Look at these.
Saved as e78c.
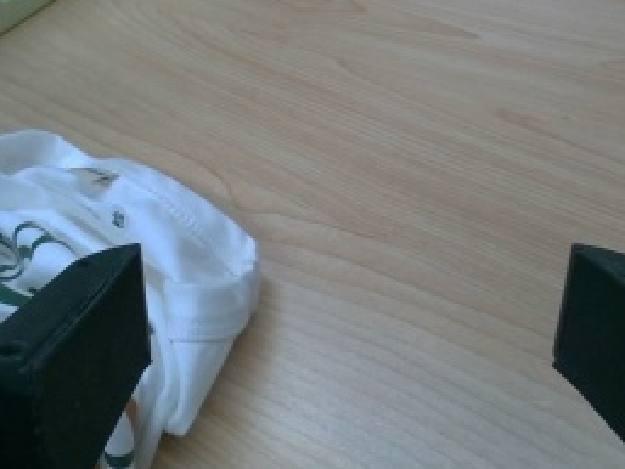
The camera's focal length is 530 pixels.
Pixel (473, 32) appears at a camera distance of 29.0cm.
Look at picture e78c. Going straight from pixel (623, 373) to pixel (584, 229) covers 13.4cm.
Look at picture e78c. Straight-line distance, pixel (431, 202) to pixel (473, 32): 12.6cm.
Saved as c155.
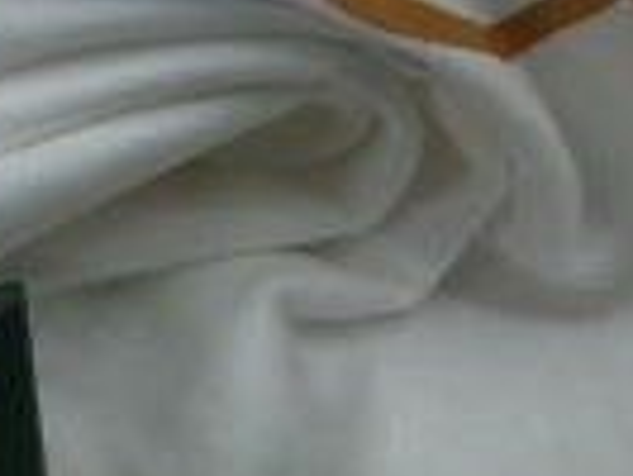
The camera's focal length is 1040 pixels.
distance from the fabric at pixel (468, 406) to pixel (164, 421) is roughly 3.5cm
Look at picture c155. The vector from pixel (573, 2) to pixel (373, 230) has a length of 3.4cm.
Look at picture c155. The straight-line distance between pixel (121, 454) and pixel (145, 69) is 3.5cm.
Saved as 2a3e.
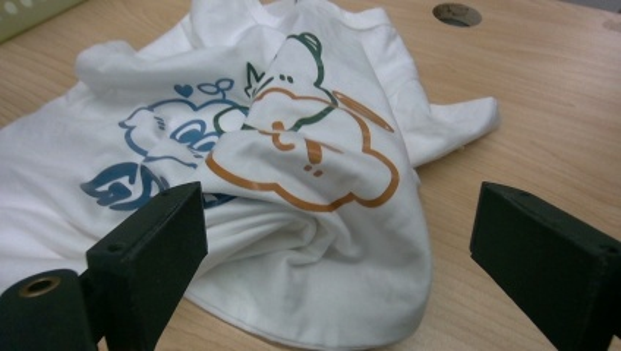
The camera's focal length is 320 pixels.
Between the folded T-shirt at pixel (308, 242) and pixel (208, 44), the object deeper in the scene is pixel (208, 44).
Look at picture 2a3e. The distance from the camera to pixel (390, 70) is 24.6cm.
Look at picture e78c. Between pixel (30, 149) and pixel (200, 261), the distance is 10.4cm.
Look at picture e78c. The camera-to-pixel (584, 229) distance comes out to 20.2cm.
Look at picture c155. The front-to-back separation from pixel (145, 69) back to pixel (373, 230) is 2.3cm.
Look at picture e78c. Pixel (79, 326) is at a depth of 7.3cm.
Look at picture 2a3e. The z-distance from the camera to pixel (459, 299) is 16.1cm.
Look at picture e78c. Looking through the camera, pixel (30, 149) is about 22.0cm away.
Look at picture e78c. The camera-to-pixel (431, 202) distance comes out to 22.0cm.
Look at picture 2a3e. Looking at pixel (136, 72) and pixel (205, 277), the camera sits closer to pixel (205, 277).
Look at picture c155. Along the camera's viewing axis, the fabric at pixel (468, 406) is 11.4cm out.
